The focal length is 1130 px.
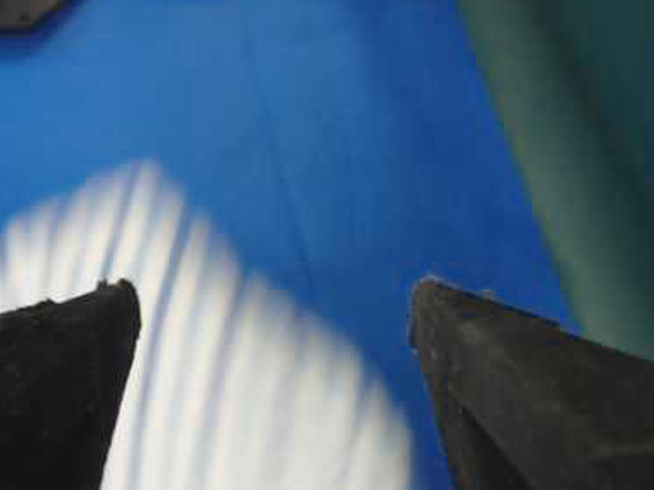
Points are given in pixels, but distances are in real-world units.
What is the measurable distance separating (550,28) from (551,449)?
578 mm

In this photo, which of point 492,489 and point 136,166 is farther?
point 136,166

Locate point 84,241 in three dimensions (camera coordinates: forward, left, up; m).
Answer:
(0.612, 0.132, 0.002)

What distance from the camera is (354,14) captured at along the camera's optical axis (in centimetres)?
73.5

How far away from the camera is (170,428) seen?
0.58 meters

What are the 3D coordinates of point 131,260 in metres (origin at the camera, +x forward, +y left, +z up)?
(0.613, 0.106, -0.009)

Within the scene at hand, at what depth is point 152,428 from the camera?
0.58 meters

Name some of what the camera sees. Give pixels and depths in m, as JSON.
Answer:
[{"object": "striped towel", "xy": [248, 462], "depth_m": 0.584}, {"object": "green wall", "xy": [647, 77], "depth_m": 0.572}, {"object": "blue cloth", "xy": [299, 112], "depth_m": 0.688}]

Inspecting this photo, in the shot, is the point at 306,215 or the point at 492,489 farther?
the point at 306,215

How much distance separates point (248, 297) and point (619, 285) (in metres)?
0.20

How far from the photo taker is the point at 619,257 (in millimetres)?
612

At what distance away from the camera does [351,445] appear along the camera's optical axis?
1.931 ft

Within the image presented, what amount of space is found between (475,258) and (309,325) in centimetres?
11.2

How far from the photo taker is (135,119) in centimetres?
66.0

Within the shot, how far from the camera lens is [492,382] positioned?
0.12m

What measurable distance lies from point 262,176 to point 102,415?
20.81 inches

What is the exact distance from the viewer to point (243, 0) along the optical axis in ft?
2.37

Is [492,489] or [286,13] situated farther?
[286,13]
